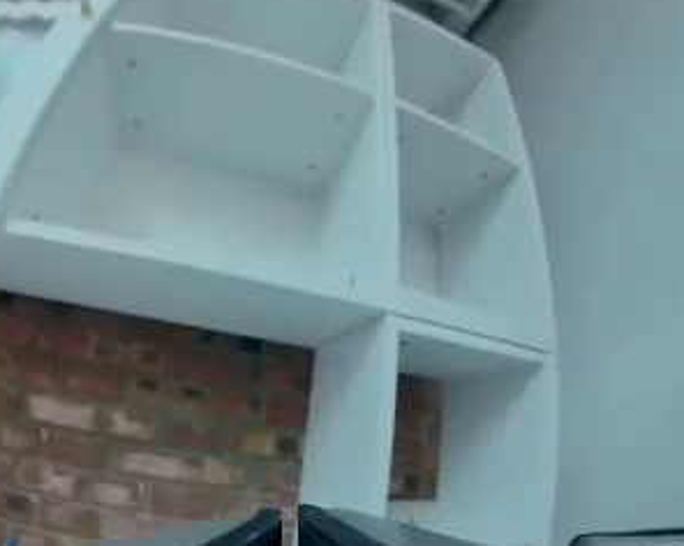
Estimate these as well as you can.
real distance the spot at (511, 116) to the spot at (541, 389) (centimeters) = 50.6
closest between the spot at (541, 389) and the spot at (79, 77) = spot at (79, 77)
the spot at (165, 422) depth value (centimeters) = 48.4
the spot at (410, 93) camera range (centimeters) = 81.1
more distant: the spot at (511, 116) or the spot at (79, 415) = spot at (511, 116)
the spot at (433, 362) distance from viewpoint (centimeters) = 50.7
